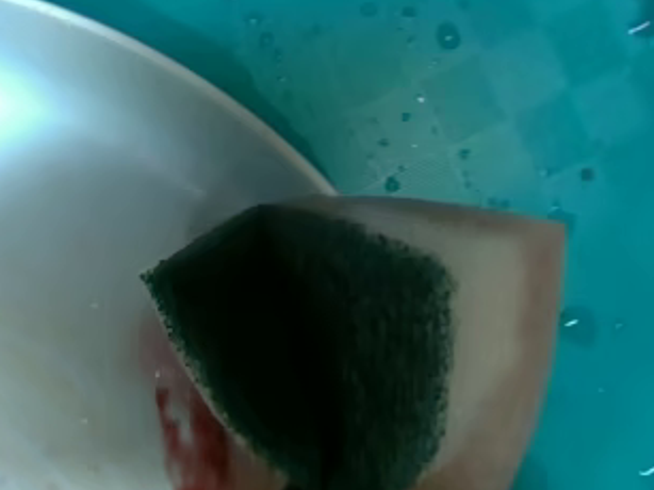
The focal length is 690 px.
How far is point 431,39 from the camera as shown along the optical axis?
0.394 ft

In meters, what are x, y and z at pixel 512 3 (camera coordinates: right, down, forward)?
(0.033, -0.042, 0.122)

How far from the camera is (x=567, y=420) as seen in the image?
0.413 ft

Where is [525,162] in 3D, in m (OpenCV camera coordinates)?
(0.035, -0.015, 0.123)

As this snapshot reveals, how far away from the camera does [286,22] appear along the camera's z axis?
11.7cm

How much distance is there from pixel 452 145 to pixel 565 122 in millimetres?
21

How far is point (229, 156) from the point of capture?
0.111 metres

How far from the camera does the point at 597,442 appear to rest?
127mm

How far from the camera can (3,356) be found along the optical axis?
11.2cm

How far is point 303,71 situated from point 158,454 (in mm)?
69

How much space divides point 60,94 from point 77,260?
0.026m

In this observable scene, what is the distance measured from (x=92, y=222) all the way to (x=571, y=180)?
8.3 cm

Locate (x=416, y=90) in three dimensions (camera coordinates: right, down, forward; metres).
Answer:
(0.016, -0.027, 0.120)

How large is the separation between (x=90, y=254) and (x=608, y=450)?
9.9cm

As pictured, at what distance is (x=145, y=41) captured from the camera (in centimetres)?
11.5

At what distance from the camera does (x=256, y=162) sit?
0.363 feet

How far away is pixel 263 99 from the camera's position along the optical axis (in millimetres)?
118

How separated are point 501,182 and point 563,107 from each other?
0.058 ft
